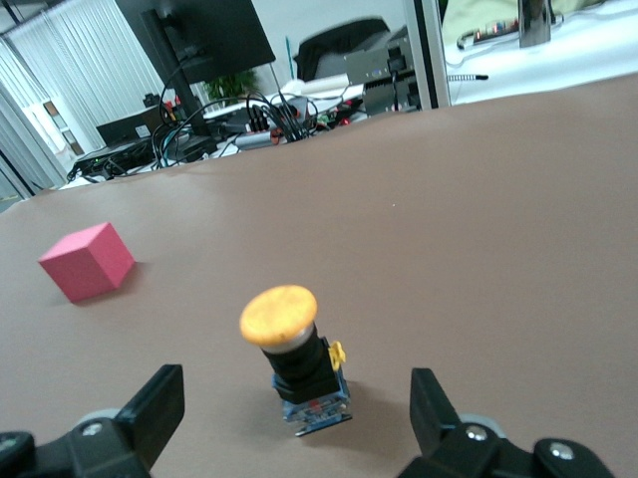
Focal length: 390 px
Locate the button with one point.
<294, 358>
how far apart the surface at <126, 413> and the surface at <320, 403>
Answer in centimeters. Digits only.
10.9
